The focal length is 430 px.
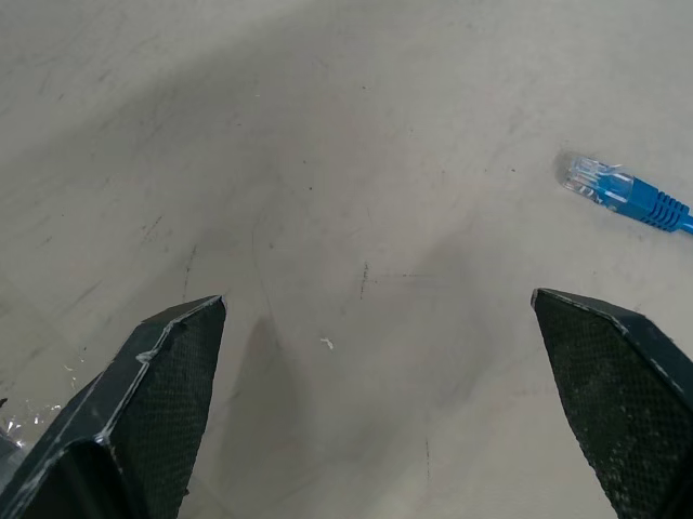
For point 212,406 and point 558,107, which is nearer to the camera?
point 212,406

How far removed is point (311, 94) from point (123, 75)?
58 mm

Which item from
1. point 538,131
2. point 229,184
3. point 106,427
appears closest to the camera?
point 106,427

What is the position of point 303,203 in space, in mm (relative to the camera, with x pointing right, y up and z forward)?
(-11, 16, 127)

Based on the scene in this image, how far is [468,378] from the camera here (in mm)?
120

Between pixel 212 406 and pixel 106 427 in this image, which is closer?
pixel 106 427

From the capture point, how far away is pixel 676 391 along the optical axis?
0.06m

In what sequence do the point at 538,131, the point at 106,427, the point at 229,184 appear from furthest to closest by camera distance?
the point at 538,131
the point at 229,184
the point at 106,427

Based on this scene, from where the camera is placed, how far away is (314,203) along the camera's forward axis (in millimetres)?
127

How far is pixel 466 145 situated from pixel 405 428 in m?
0.10

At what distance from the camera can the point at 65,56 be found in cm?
13.0

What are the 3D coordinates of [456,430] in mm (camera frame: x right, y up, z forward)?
(32, -47, 116)

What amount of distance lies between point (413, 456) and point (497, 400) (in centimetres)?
2.9

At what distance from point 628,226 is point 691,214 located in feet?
0.08

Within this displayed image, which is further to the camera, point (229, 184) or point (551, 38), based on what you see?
point (551, 38)

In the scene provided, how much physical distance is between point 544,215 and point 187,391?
12.5 centimetres

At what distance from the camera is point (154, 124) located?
5.00 inches

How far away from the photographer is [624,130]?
0.540 ft

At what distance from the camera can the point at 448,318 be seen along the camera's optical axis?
125mm

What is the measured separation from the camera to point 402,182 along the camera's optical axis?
0.447ft

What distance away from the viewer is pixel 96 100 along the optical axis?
0.13 metres

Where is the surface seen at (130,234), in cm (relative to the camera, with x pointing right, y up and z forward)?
(-5.6, 0.7, 11.4)
